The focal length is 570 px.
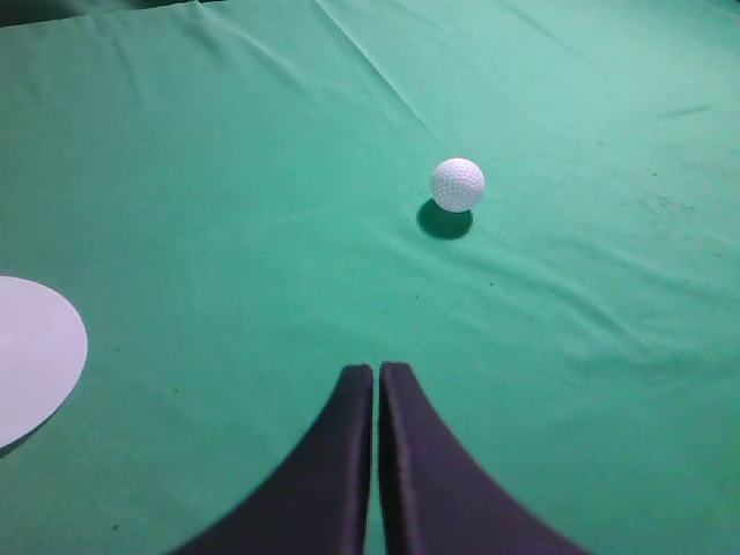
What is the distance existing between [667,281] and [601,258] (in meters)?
0.046

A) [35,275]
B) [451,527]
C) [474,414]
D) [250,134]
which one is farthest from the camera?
[250,134]

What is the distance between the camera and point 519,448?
0.311 m

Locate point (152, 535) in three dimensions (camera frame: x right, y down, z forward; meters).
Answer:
(-0.101, 0.129, 0.266)

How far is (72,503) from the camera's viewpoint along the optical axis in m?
0.272

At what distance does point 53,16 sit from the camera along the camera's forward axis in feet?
1.940

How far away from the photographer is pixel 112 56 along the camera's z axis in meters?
0.545

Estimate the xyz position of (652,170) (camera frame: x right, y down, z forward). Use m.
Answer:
(0.243, -0.075, 0.493)

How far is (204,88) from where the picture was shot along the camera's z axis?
52.2 cm

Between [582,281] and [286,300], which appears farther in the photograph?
[582,281]

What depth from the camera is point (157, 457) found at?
29.1 cm

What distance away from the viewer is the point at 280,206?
16.72 inches

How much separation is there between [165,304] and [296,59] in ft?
1.039

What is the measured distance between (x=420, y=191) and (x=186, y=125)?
20.6cm

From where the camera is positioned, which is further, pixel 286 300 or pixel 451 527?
pixel 286 300

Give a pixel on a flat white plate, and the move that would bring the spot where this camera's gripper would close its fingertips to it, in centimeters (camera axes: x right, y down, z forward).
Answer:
[30,354], offset (-19.1, 2.2, 19.8)

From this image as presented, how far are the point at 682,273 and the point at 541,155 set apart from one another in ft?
0.493

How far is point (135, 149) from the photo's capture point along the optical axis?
17.88 inches
